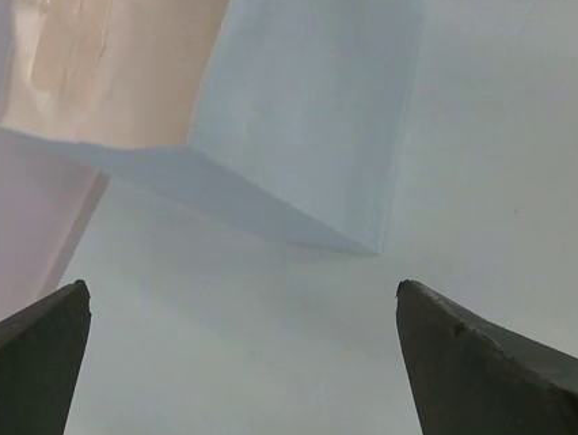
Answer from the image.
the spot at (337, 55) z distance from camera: 0.30 meters
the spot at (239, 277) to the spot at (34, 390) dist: 0.36 meters
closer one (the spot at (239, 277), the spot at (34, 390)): the spot at (34, 390)
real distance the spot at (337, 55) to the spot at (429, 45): 0.18 meters
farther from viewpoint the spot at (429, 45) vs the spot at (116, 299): the spot at (116, 299)
